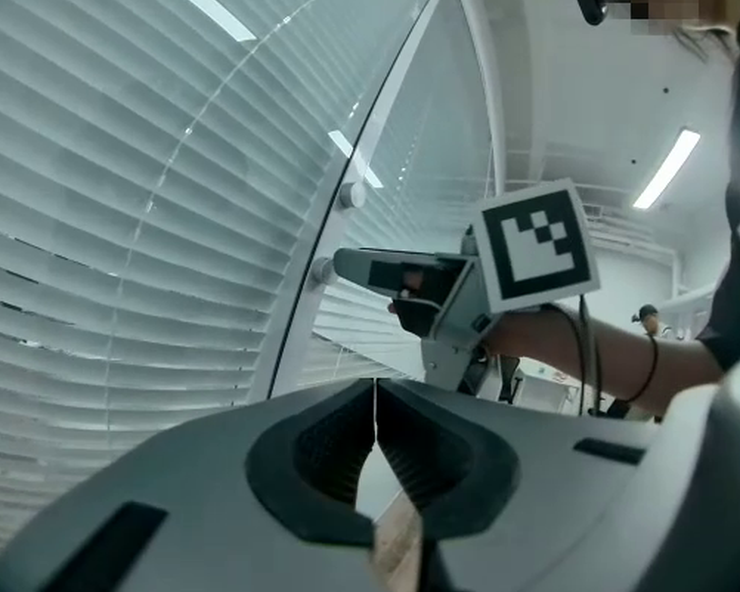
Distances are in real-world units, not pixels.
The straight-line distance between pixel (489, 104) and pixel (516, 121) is 1.7 m.
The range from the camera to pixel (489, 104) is 1.2 m.
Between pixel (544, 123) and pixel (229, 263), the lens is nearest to pixel (229, 263).
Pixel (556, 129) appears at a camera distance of 2.0 m.
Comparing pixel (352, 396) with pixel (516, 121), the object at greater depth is pixel (516, 121).
